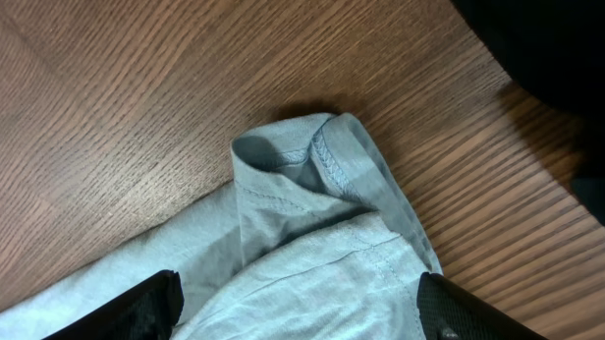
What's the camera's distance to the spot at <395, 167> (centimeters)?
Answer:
15.8 centimeters
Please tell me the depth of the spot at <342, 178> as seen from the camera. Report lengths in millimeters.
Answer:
153 millimeters
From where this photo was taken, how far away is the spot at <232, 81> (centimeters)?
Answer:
15.5 centimeters
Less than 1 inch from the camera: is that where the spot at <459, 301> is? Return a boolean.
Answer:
False
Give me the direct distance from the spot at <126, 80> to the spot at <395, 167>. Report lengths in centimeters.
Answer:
14.4 centimeters
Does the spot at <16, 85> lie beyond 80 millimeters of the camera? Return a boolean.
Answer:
True
